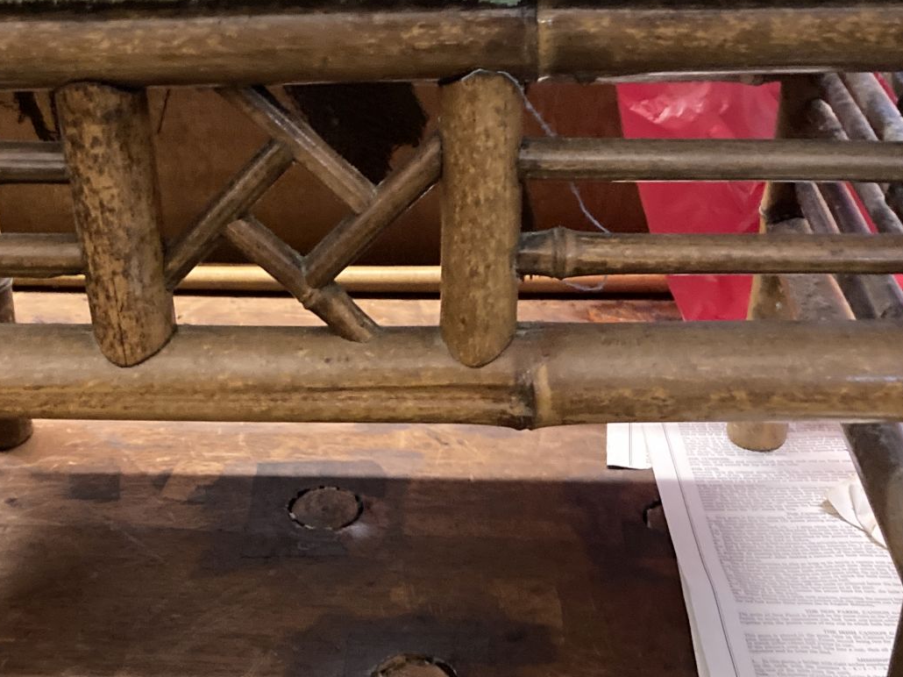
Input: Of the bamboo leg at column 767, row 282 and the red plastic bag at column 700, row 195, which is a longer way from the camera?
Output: The red plastic bag is further away.
